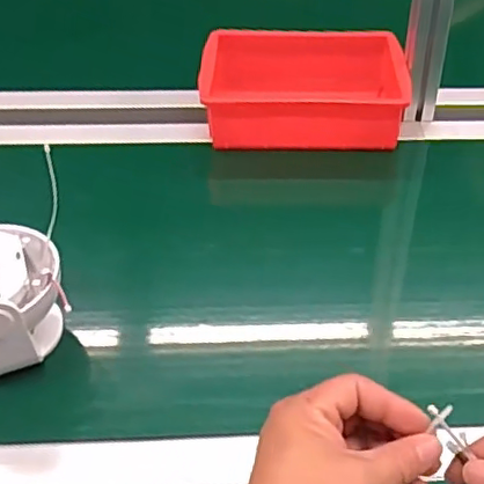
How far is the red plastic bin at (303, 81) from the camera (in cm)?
84.8
